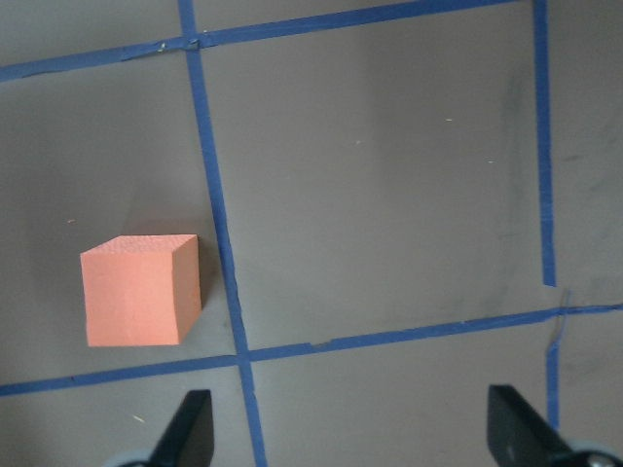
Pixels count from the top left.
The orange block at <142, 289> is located 17.4 cm from the end effector's fingertips.
